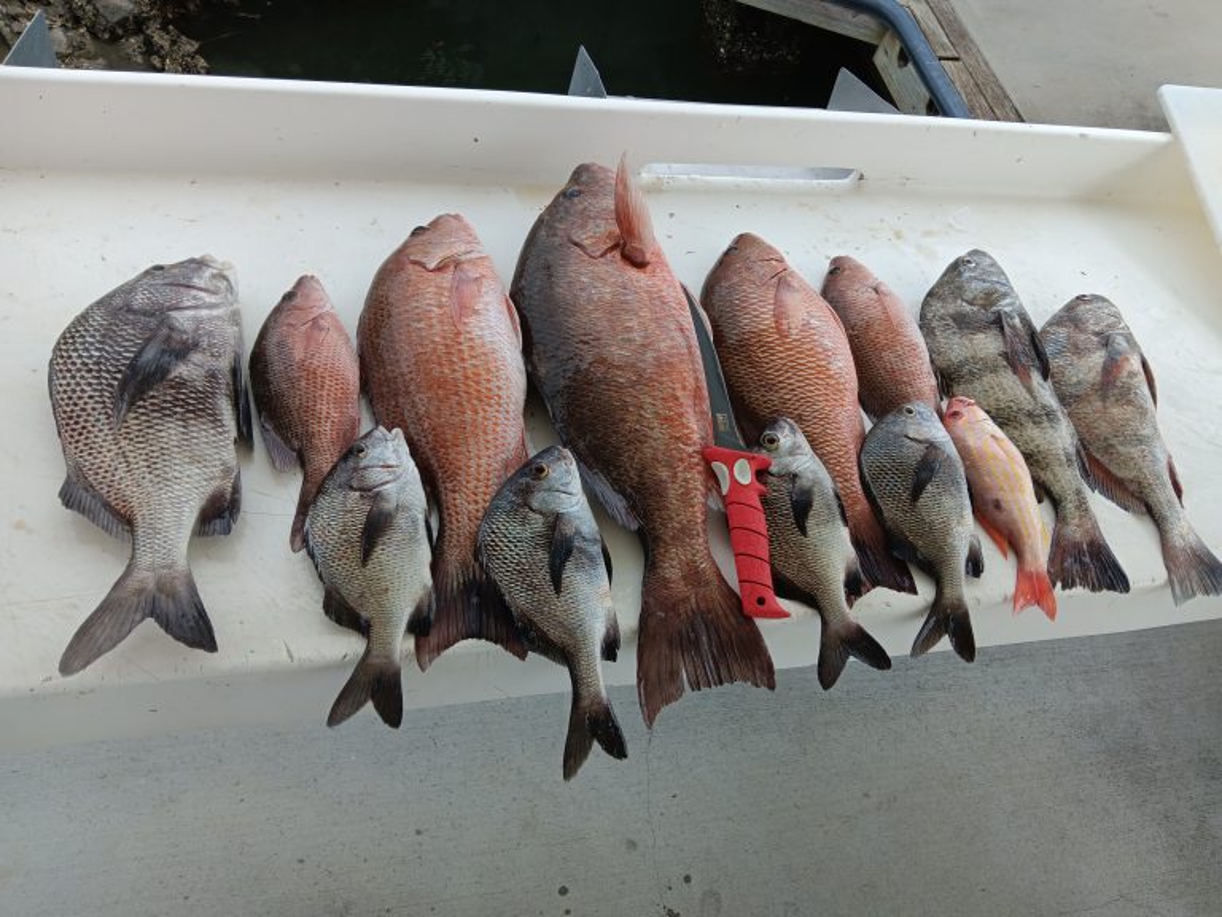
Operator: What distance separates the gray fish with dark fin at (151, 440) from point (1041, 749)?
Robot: 3.7 ft
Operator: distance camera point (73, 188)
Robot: 4.0 ft
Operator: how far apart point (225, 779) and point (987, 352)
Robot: 3.3 ft
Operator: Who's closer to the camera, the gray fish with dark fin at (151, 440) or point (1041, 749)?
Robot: The gray fish with dark fin at (151, 440)
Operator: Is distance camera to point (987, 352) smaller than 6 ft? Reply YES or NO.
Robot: YES
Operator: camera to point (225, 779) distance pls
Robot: 3.9 ft
